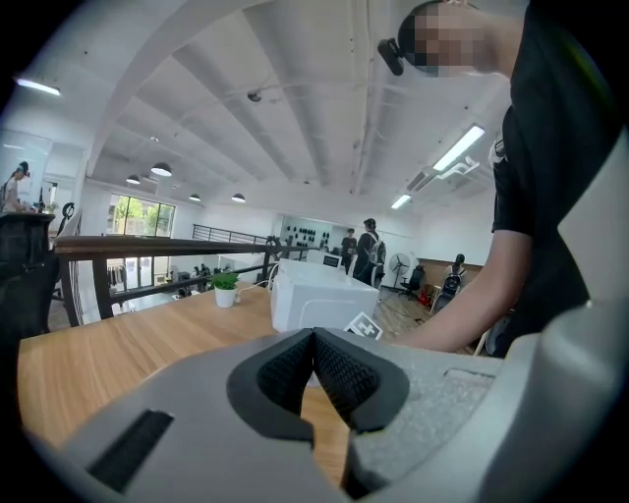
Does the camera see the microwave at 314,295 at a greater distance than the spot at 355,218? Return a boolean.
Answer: false
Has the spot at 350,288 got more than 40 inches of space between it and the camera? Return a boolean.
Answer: false
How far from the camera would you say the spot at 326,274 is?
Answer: I'd estimate 61.1 centimeters.
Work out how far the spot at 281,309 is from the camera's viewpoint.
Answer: 42.2 centimeters, roughly.
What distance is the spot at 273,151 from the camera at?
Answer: About 398.7 centimeters from the camera.
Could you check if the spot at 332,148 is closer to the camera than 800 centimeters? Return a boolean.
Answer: true
